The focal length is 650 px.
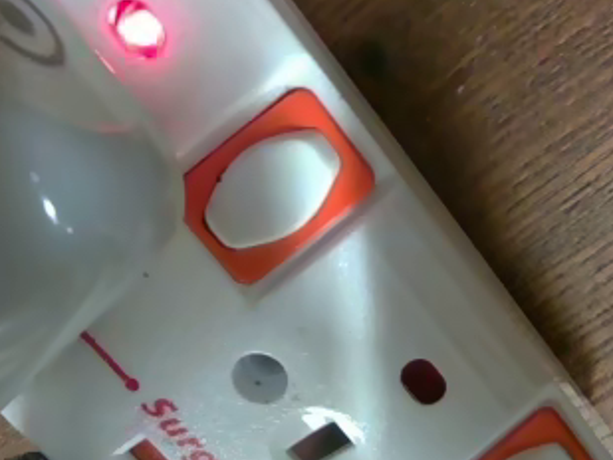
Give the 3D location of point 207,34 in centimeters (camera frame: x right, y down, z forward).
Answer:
(-1.1, -2.2, 7.6)

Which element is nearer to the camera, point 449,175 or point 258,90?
point 258,90

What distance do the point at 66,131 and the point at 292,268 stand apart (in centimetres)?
3.5

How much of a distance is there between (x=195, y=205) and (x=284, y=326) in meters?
0.019

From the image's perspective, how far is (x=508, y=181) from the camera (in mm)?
97

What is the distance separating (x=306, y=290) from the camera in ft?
0.266

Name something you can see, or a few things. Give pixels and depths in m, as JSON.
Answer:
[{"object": "strip", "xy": [340, 415], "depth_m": 0.085}, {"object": "orange switch", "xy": [276, 189], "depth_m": 0.078}, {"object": "red lamp", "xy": [135, 28], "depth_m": 0.075}]

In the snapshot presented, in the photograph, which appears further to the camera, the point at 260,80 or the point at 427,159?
the point at 427,159

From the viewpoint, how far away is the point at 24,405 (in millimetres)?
94

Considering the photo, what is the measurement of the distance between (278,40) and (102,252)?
35 mm

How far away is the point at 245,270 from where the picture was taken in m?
0.081

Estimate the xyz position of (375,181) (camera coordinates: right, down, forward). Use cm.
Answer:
(0.9, -0.6, 8.0)

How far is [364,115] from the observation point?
8.4 cm

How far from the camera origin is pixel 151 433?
3.59 inches

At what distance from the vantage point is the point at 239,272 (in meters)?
0.081

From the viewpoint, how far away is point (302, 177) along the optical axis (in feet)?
0.256

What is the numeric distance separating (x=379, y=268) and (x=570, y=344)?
0.144ft
